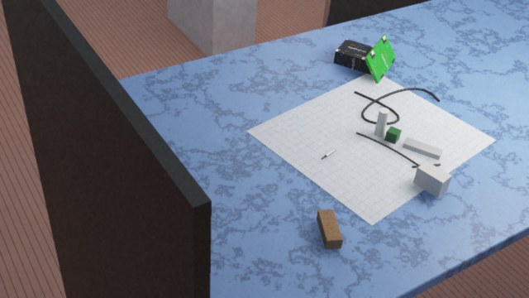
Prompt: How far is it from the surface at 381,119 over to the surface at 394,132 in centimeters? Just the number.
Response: 4

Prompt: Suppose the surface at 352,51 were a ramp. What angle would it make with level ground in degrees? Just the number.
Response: 2

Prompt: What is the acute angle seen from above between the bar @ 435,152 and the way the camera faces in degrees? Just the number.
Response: 65

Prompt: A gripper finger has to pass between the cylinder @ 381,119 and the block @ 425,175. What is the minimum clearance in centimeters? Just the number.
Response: 14

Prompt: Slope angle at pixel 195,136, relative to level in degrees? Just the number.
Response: 0

